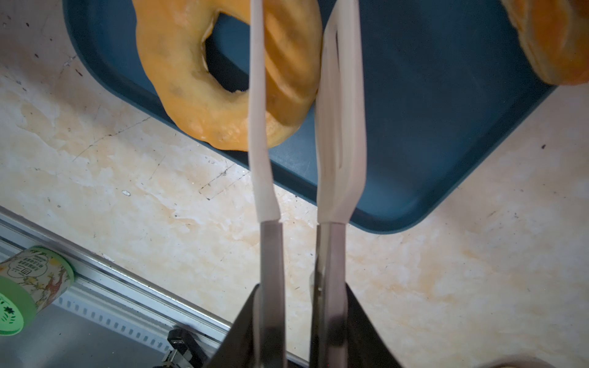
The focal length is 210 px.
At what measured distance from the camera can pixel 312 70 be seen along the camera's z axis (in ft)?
0.351

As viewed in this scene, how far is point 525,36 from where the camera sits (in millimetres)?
103

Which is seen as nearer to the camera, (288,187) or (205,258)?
(288,187)

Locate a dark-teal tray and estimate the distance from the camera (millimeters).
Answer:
(430,111), 133 millimeters

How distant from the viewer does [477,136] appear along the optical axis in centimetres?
13.7

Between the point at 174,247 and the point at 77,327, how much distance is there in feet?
0.825

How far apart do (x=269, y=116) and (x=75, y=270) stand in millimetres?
321

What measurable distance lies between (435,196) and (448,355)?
0.228 metres

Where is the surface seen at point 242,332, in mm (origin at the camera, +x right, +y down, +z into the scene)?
(-18, 47, 68)

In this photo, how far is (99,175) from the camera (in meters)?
0.189

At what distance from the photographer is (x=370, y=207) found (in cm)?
16.9

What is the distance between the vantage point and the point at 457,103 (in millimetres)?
130

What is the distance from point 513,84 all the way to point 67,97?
0.311m

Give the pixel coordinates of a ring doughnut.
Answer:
(178, 72)

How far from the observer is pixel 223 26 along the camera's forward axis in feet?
0.418

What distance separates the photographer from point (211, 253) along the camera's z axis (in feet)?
0.712

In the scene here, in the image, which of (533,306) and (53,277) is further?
(53,277)

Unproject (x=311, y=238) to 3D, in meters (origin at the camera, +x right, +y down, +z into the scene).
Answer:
(0.012, 0.052, 0.195)

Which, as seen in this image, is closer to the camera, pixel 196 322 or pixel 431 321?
pixel 431 321
